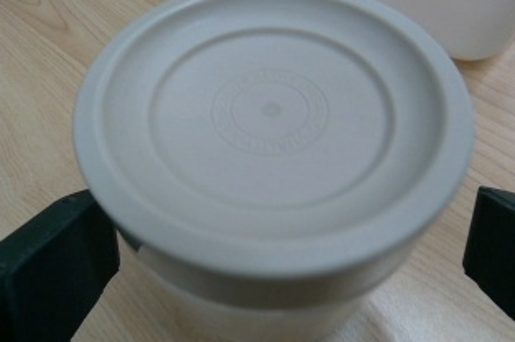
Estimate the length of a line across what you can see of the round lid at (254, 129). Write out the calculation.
Physical size ~ 7.5 cm
Edges: (74, 129), (473, 129)
Size in the image = 473 - 74 = 399 px
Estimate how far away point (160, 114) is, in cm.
7.7
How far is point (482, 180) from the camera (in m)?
0.160
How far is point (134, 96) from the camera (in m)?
0.078
